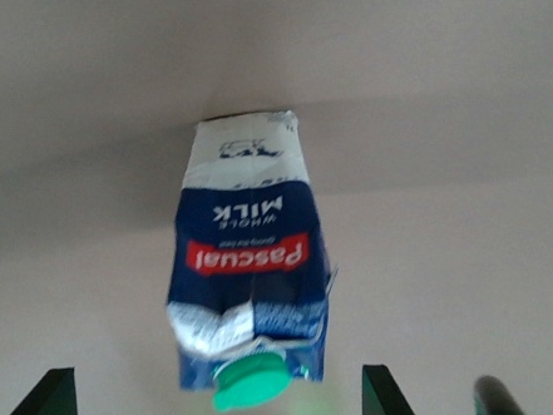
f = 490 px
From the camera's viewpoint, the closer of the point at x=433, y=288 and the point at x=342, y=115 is the point at x=342, y=115.
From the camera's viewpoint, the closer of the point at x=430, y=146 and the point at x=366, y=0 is the point at x=366, y=0.
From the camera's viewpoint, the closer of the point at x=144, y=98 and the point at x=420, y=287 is the point at x=144, y=98.
